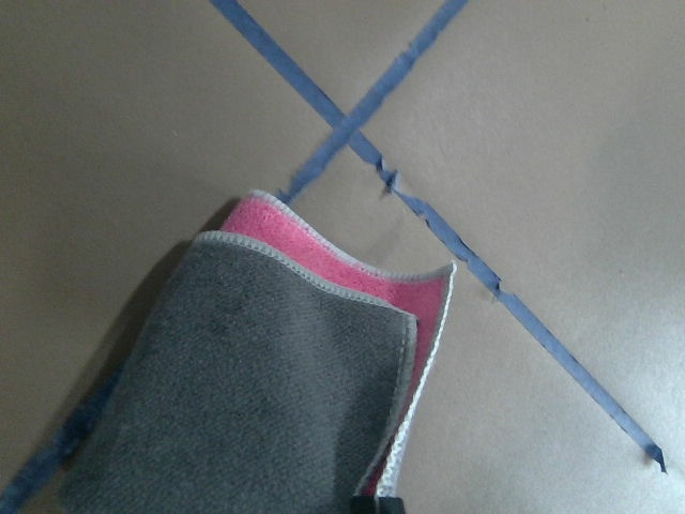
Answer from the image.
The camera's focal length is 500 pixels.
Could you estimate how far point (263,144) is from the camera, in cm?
Point (263,144) appears at a camera distance of 23 centimetres.
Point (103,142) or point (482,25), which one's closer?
Between point (482,25) and point (103,142), the one closer to the camera is point (103,142).
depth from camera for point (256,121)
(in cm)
The depth of point (256,121) is 23 centimetres.
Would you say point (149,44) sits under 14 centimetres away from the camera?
no
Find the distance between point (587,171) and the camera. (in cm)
The distance from the camera to point (587,171) is 32 centimetres.
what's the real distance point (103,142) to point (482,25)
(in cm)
The direct distance between point (103,142) and point (482,25) works out to 22 centimetres.
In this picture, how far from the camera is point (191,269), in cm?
From the lens, point (191,269) is about 21 centimetres away.
